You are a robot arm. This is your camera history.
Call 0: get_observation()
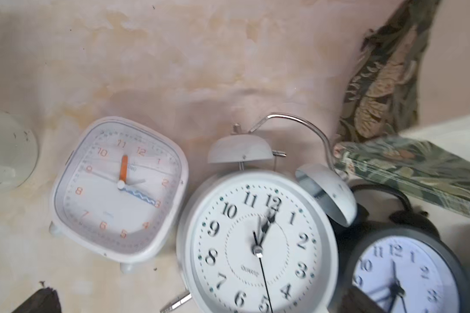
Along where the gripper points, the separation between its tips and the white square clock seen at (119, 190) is 11.3 cm.
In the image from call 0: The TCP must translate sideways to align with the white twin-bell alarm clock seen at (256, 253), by 4.2 cm to the right.
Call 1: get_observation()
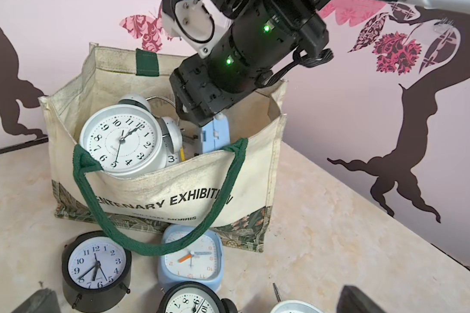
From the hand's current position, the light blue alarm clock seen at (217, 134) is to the right.
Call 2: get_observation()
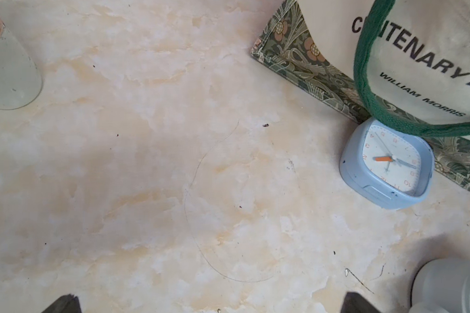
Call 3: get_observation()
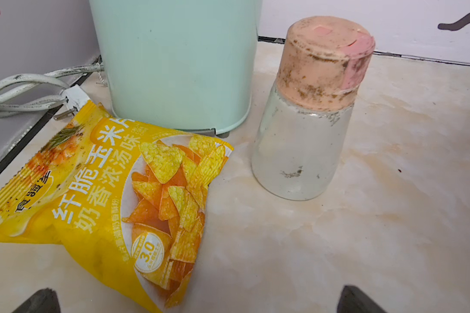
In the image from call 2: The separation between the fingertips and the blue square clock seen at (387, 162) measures 31.3 cm.
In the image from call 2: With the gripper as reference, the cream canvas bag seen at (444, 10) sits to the right.
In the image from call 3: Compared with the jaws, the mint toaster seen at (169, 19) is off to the left.
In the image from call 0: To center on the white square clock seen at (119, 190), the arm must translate left.
